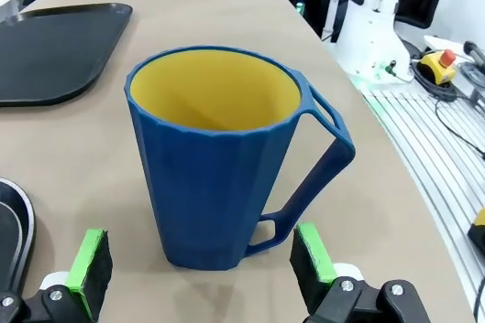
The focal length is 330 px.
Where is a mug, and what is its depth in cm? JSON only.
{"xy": [216, 112], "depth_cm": 18.8}
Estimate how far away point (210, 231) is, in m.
0.161
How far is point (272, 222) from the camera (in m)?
0.227
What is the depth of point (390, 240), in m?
0.213
